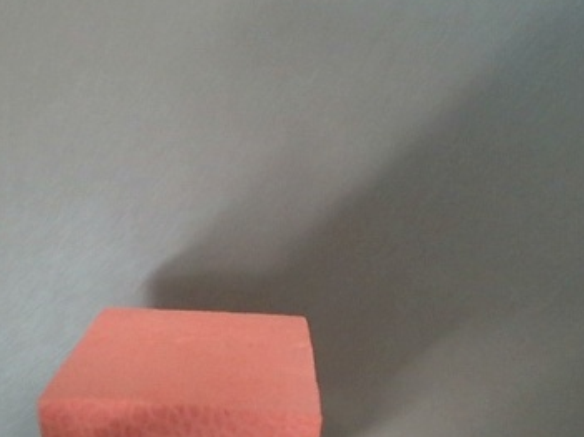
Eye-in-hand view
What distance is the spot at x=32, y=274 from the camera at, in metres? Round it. About 0.21 metres.
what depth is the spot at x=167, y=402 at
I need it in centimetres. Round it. About 13 centimetres.
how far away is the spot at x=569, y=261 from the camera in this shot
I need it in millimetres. About 215 millimetres.
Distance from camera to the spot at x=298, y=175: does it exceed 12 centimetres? Yes.
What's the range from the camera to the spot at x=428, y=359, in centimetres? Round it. About 22 centimetres.
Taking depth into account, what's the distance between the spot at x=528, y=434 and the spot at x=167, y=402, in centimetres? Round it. About 14 centimetres.
